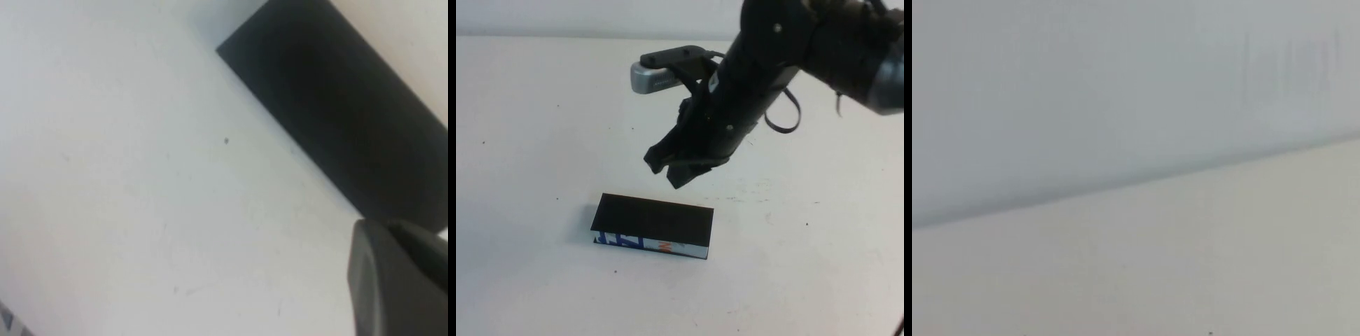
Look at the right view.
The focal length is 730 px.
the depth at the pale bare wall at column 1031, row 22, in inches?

25.7

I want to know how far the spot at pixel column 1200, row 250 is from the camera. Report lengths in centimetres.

66.1

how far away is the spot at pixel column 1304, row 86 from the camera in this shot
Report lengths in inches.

29.6

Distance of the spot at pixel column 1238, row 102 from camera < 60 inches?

Yep.

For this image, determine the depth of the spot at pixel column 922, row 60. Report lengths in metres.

0.647

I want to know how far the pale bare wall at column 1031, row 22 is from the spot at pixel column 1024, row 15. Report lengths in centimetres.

0.9

